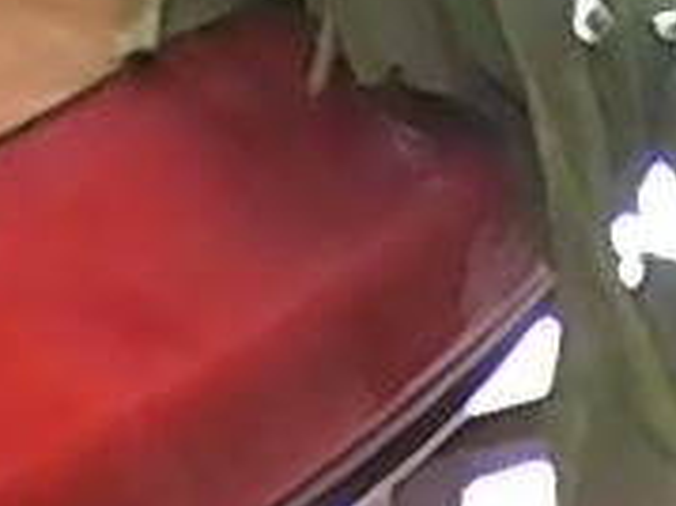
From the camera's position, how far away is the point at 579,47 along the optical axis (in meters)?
0.41

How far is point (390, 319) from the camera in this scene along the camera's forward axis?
0.42 m

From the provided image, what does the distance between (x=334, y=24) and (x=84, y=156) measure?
0.192ft

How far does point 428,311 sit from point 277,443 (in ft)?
0.16

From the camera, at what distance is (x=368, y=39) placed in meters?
0.44

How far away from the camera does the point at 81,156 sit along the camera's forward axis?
0.43 meters

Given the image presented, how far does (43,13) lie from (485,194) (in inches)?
4.88

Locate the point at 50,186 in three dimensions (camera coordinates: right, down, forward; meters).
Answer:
(-0.058, -0.013, 0.423)

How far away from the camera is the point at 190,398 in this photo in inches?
14.95

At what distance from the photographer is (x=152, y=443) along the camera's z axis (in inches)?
14.70

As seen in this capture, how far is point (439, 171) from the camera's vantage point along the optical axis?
0.42 meters

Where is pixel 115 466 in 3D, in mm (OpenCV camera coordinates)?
(-39, 37, 368)

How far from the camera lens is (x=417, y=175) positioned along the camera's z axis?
419 mm

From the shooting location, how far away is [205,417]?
38.2 cm

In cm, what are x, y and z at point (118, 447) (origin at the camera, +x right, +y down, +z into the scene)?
(-3.8, 3.4, 36.8)
